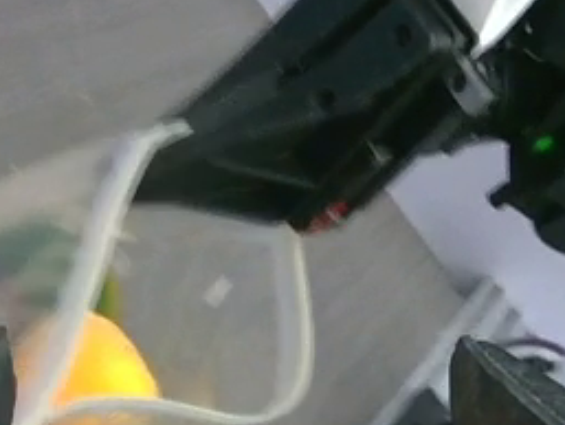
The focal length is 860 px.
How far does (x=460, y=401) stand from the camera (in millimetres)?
142

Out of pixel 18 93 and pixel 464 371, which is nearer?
pixel 464 371

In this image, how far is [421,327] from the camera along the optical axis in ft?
2.54

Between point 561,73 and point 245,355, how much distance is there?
32.0cm

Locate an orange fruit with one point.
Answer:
(104, 366)

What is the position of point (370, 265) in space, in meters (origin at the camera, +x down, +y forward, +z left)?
(0.047, 0.763, -0.077)

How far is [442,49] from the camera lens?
0.28 meters

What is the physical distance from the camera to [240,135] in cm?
28.8

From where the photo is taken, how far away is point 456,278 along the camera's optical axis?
863mm

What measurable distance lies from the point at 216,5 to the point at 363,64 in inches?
20.84

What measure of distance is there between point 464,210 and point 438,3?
0.61m

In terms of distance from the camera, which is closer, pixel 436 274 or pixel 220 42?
pixel 220 42

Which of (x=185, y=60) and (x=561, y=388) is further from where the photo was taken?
(x=185, y=60)

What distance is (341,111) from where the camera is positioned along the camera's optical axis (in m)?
0.29

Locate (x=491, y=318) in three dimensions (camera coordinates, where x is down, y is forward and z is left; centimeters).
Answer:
(10.5, 86.1, -20.6)

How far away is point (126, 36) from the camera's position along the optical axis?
0.68 m

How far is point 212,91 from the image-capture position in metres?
0.29

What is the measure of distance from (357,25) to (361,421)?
42.7cm
